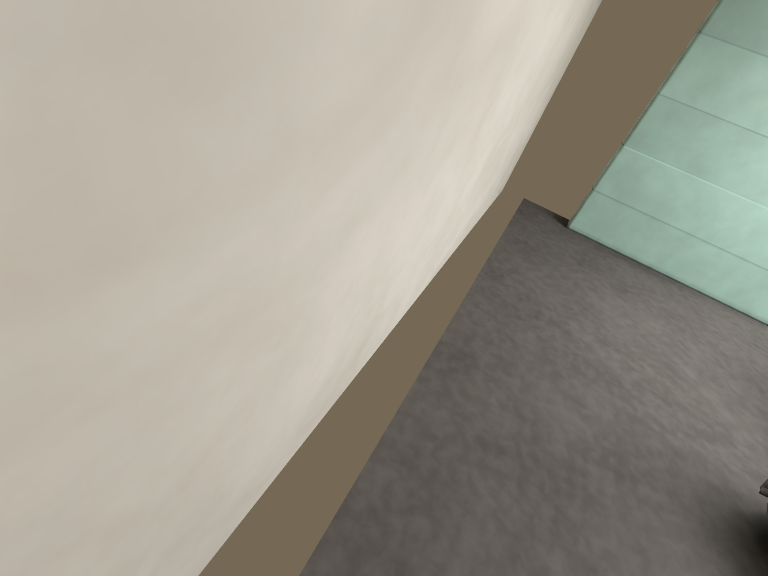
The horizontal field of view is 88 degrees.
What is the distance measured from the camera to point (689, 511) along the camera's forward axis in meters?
1.22

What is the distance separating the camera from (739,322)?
7.896 ft

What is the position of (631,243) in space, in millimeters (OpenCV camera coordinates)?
(1624, -292, 2604)

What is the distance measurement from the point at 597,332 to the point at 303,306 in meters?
1.73

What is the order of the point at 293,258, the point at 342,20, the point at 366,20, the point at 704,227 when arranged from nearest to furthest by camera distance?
the point at 342,20 < the point at 366,20 < the point at 293,258 < the point at 704,227

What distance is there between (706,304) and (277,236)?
2.97 meters

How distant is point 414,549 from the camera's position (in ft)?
2.99

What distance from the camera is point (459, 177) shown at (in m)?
1.05

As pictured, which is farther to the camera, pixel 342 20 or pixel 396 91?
pixel 396 91

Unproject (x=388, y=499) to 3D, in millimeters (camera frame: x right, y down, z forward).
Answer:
(11, 523, 981)

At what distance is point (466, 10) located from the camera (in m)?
0.50

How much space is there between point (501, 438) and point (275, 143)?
3.859ft

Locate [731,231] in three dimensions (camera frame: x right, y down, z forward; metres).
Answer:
(2.049, -0.333, 2.340)

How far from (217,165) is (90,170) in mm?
80

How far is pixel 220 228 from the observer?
0.949ft

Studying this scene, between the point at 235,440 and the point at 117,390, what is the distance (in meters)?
0.30

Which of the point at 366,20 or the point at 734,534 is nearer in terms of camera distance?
the point at 366,20

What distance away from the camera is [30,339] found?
201 millimetres

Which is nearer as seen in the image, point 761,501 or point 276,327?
point 276,327

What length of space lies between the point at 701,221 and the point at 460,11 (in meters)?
2.63

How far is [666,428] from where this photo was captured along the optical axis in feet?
4.86

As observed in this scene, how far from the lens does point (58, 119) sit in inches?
6.41

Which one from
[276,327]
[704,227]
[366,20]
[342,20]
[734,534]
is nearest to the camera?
[342,20]
